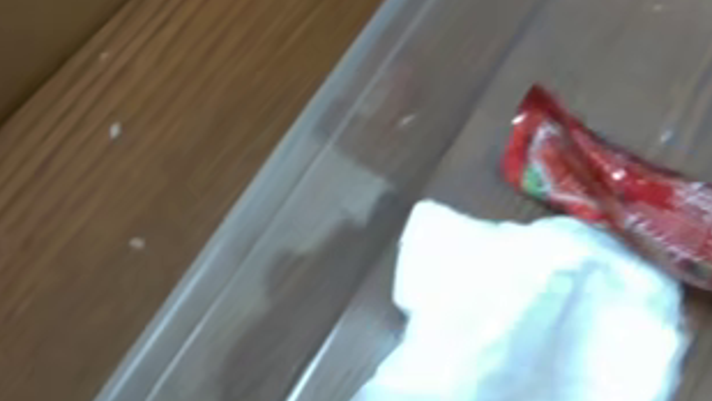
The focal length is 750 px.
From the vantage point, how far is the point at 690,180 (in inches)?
10.91

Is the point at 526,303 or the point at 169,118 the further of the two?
the point at 169,118

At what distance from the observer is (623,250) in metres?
0.276

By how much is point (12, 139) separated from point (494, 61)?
0.222 meters

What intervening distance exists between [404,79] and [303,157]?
2.20 inches

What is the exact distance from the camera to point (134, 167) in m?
0.350

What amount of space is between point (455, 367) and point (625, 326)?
2.54 inches

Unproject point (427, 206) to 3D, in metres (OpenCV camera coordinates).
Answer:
(0.029, 0.002, 0.301)

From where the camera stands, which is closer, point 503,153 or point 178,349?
point 178,349

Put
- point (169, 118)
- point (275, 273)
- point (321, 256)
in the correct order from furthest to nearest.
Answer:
point (169, 118) → point (321, 256) → point (275, 273)

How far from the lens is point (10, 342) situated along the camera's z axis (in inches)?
12.86

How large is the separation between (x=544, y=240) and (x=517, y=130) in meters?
0.048

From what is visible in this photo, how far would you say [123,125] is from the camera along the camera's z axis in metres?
0.361

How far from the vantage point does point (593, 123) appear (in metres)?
0.315

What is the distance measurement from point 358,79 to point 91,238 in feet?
0.538

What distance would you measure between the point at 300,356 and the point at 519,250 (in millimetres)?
92

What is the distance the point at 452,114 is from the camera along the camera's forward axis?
320 millimetres

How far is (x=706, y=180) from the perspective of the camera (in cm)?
29.4

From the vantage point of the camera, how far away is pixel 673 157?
301 millimetres

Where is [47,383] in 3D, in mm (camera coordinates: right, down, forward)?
(-119, 72, 317)

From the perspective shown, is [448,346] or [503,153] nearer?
[448,346]

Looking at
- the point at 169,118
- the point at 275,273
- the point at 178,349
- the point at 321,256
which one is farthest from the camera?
the point at 169,118

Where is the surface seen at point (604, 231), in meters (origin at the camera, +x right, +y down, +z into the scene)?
(0.097, 0.012, 0.281)
